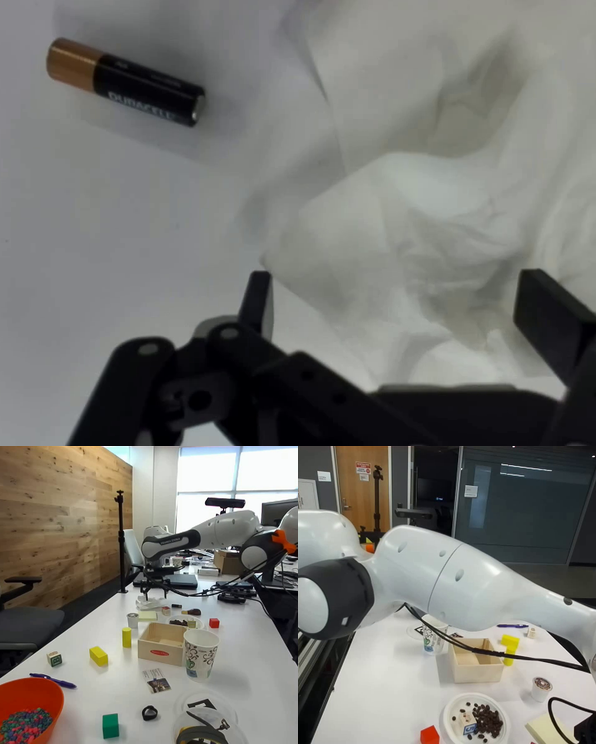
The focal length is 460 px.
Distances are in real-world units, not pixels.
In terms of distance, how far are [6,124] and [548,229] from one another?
0.193m

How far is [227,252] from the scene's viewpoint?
173mm

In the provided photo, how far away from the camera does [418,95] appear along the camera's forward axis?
14.5cm

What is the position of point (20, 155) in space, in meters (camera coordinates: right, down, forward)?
(-0.099, -0.024, 0.167)

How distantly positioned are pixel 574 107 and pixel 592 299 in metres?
0.072

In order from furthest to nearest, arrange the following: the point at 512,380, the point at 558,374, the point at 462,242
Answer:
the point at 512,380 > the point at 462,242 > the point at 558,374

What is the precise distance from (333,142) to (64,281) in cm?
12.0

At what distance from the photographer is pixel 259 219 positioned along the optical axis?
16.7cm

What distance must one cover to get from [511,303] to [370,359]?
56mm

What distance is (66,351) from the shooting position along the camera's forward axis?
196 mm

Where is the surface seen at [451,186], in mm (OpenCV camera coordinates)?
(51, -12, 151)

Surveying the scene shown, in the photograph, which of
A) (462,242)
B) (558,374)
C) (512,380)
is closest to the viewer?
(558,374)

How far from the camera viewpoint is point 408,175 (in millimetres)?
152

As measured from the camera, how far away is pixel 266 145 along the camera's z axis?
15.7 centimetres

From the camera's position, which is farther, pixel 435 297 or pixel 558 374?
pixel 435 297

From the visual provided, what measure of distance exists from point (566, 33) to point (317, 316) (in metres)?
0.127

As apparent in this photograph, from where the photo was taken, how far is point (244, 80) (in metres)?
0.149

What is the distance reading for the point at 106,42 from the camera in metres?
0.150

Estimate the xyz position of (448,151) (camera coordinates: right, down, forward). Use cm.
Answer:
(5.0, -2.4, 15.1)

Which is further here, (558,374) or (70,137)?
(70,137)

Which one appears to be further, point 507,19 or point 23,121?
point 23,121

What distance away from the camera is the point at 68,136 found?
163 mm
